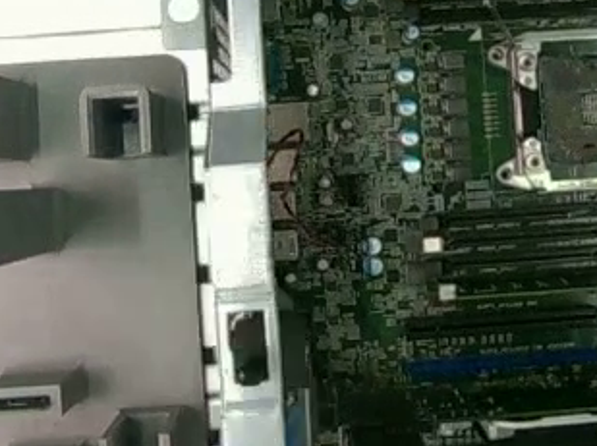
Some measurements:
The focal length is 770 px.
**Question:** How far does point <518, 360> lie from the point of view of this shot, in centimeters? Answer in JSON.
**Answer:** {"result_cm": 35.6}

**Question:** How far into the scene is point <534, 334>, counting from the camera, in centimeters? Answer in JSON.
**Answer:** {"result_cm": 35.9}

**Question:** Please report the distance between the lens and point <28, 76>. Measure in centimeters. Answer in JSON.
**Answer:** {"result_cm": 37.1}

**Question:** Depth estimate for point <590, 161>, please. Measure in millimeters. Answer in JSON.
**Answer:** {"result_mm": 351}

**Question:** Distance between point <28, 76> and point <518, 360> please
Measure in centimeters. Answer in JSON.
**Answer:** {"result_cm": 26.9}

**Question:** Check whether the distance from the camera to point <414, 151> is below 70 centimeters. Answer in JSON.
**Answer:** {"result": true}

